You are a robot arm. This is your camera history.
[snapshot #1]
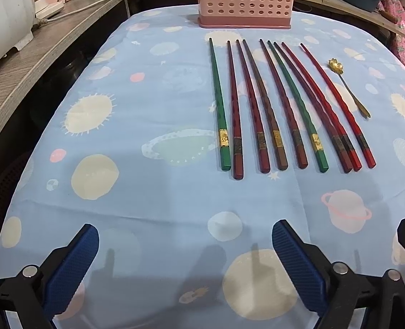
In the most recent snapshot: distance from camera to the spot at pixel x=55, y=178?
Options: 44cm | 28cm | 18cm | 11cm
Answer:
18cm
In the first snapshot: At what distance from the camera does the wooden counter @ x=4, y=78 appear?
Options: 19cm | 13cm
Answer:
19cm
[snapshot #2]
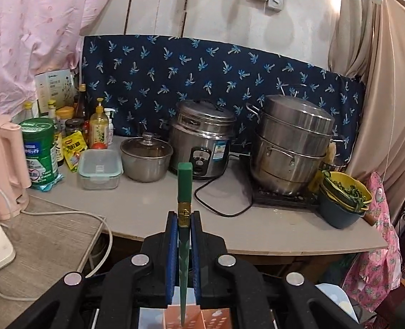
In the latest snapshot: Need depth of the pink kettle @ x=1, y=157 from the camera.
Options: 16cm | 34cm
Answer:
34cm
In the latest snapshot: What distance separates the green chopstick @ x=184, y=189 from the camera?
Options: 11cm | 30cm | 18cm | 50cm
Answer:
11cm
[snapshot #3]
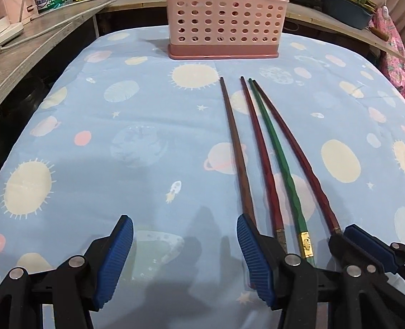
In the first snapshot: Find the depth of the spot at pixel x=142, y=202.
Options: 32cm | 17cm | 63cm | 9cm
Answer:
17cm
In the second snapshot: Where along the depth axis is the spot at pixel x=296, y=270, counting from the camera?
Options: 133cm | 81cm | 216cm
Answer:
81cm
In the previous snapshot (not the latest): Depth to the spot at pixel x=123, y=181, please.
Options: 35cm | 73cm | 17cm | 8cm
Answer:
73cm
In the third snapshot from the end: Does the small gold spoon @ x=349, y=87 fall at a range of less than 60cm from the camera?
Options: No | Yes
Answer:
Yes
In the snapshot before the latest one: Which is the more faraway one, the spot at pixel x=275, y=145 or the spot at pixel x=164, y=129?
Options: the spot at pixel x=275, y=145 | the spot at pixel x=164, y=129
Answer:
the spot at pixel x=164, y=129
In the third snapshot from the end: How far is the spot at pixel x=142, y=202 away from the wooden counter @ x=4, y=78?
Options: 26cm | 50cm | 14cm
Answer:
26cm
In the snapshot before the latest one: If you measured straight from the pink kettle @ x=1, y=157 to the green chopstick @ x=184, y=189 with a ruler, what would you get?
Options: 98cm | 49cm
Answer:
49cm
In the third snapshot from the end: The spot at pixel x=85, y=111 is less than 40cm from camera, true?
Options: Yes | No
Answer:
Yes
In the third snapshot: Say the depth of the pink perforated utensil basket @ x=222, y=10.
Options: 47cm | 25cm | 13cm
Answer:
25cm
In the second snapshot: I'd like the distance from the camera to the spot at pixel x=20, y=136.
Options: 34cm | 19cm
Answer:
34cm
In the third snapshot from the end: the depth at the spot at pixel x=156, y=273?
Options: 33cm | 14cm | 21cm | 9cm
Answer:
14cm
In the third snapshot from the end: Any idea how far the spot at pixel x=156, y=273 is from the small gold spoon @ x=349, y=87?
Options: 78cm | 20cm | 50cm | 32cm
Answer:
32cm
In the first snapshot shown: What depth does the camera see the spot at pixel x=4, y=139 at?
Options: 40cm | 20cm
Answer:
40cm
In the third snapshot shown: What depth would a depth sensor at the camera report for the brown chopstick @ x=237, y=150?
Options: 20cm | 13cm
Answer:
20cm
